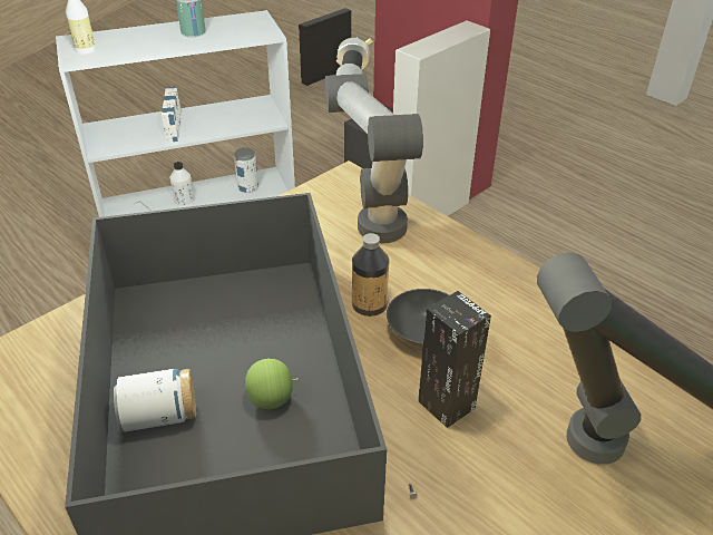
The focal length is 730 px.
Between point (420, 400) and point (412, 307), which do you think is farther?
point (412, 307)

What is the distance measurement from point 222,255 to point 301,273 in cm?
16.0

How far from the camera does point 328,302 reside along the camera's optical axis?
130.4cm

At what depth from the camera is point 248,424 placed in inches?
46.77

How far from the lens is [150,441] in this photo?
1.16 meters

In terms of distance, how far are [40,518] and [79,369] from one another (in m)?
0.22

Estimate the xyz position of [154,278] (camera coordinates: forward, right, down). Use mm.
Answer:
(1441, -397, 21)

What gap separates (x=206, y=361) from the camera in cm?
129.1

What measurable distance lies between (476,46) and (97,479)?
2044 mm

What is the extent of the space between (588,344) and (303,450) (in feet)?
1.53

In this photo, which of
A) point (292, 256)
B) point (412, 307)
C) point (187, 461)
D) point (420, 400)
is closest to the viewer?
point (187, 461)

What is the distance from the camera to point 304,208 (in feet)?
4.64

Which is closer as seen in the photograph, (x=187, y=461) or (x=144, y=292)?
(x=187, y=461)

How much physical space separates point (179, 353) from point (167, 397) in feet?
0.59

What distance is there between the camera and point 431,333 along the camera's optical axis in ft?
3.64

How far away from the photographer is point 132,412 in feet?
3.69

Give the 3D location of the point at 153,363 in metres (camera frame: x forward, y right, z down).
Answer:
(1.287, -0.356, 0.169)

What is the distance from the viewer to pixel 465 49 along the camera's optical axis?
2.56 meters

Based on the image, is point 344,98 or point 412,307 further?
point 344,98

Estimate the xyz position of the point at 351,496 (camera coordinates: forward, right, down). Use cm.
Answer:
(100.3, -0.7, 31.3)

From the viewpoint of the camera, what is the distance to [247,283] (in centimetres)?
145.0

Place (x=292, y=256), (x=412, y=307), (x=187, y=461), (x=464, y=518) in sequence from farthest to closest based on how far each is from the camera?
(x=292, y=256) > (x=412, y=307) > (x=187, y=461) > (x=464, y=518)

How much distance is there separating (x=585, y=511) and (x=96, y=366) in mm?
774
